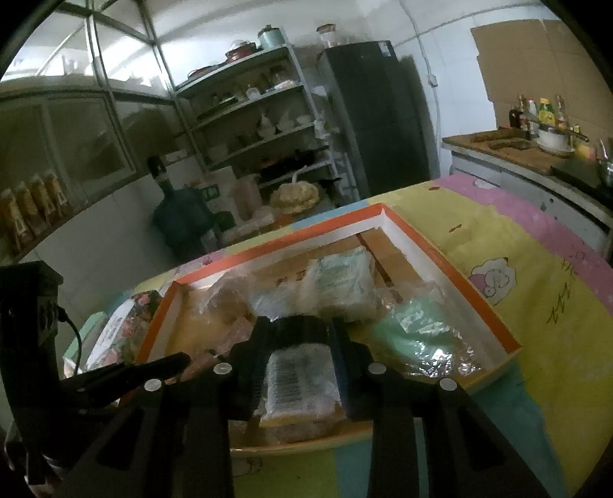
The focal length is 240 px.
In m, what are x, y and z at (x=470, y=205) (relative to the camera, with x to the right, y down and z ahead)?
(0.230, -0.077, 0.255)

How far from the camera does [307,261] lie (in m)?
0.275

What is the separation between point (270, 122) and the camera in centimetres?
161.5

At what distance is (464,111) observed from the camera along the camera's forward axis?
1076 mm

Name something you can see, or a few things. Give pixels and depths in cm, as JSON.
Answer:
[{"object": "barcoded packet", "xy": [299, 383], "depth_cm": 11.3}]

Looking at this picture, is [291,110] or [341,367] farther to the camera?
[291,110]

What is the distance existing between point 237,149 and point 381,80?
1314mm

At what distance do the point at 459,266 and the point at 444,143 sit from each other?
38.29 inches

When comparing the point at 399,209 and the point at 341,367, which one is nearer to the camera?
the point at 341,367

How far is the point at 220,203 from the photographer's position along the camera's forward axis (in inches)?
49.24

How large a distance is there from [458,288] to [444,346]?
5.4 cm

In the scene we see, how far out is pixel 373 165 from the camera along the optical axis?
1665 mm

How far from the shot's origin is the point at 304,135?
6.189 feet

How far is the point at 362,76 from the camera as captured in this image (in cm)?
126.7

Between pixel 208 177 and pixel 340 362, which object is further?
pixel 208 177

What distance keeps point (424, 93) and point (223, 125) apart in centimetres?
174.1

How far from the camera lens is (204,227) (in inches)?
38.17

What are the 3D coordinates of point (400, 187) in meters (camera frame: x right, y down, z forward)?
(0.825, -0.621, 1.793)
